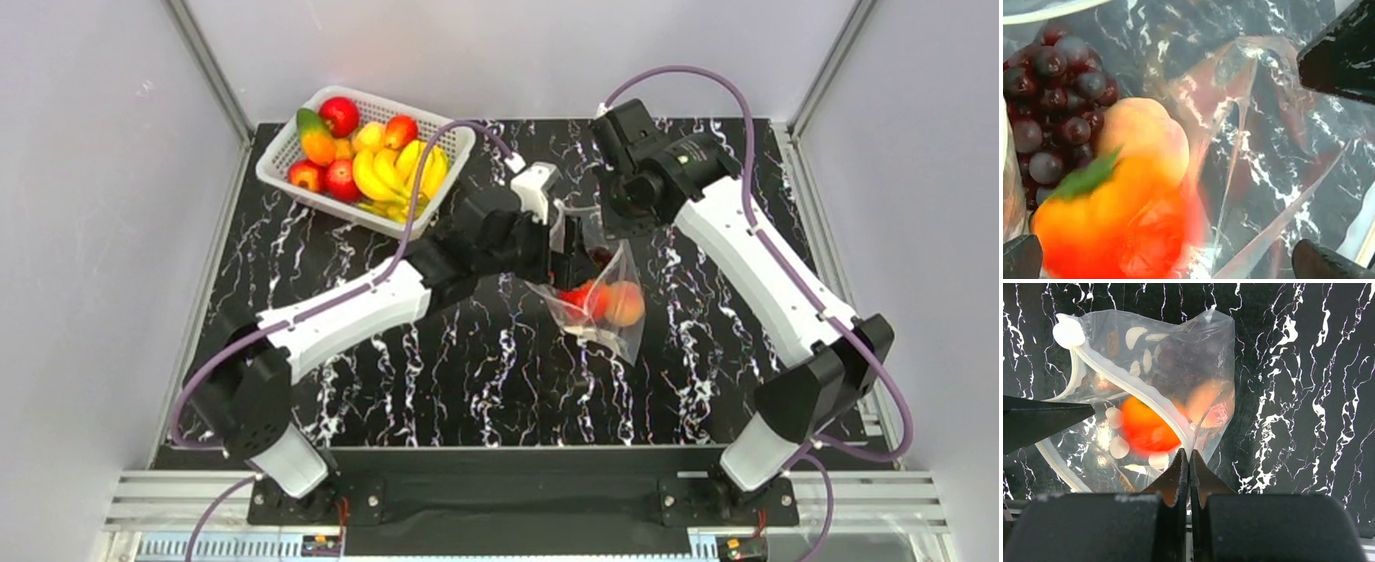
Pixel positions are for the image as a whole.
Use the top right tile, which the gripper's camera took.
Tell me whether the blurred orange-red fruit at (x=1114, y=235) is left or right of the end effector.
left
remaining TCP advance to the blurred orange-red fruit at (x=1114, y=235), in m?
0.038
